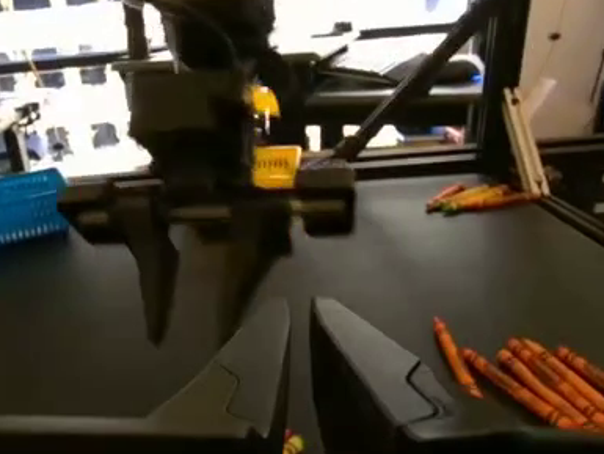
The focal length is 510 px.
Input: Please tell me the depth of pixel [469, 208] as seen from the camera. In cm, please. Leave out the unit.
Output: 61.6
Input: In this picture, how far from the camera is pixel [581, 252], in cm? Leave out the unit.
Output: 51.5
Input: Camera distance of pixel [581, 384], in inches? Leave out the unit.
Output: 13.2
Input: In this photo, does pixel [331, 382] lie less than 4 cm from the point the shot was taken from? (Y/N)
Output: N.
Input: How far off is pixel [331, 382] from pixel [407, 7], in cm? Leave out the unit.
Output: 338.7
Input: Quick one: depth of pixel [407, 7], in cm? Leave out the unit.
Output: 313.6
